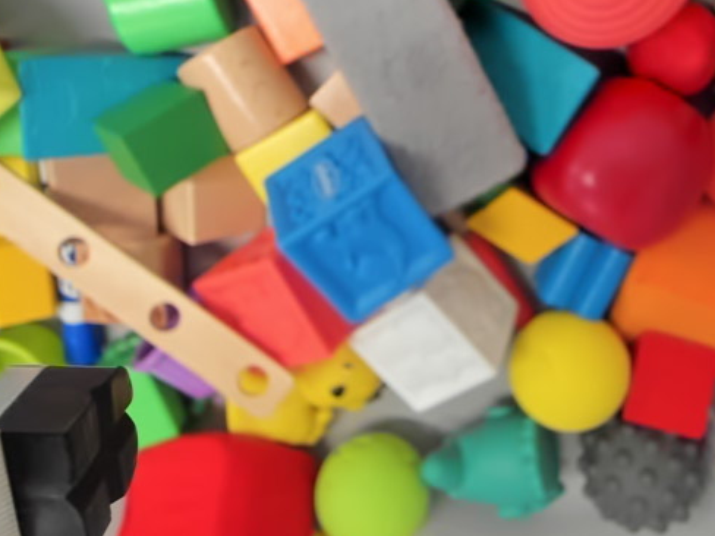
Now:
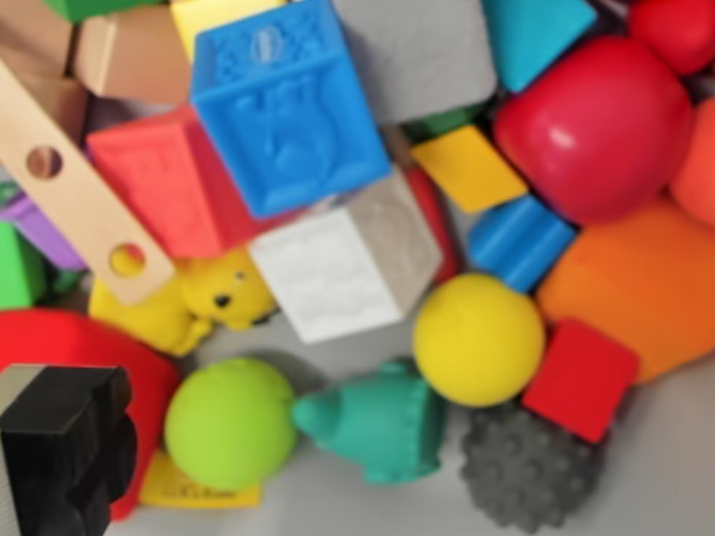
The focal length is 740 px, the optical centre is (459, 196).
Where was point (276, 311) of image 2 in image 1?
[384, 386]
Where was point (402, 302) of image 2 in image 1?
[492, 358]
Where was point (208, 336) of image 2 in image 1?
[332, 421]
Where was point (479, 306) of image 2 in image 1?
[562, 343]
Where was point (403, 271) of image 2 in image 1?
[486, 329]
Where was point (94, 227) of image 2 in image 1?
[218, 360]
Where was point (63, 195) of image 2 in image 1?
[186, 340]
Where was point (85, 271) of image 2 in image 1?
[215, 393]
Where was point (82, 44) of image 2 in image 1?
[167, 204]
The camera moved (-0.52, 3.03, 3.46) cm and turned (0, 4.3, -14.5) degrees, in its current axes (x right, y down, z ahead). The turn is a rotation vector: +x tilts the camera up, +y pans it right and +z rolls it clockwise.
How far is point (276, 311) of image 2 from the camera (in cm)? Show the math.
Same point in image 1: (384, 386)
Lens distortion: small
With the camera's turn undone = (384, 386) rotated by (0, -4.3, 14.5) degrees = (282, 356)
Shift in y = 356 - 311 = 45 px
Pixels from centre = 356 - 196 = 160 px
Depth = (focal length × move down - pixels from centre × move ahead) / shift = (740 × 3.03 - 160 × 3.46) / 45 = (2242.2 - 553.6) / 45 = 1688.6 / 45 = 37.5 cm
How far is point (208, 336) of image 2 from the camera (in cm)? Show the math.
Same point in image 1: (332, 421)
Lens distortion: small
With the camera's turn undone = (332, 421) rotated by (0, -4.3, 14.5) degrees = (221, 378)
Shift in y = 378 - 336 = 42 px
Pixels from centre = 378 - 196 = 182 px
Depth = (focal length × move down - pixels from centre × move ahead) / shift = (740 × 3.03 - 182 × 3.46) / 42 = (2242.2 - 629.72) / 42 = 1612.48 / 42 = 38.4 cm
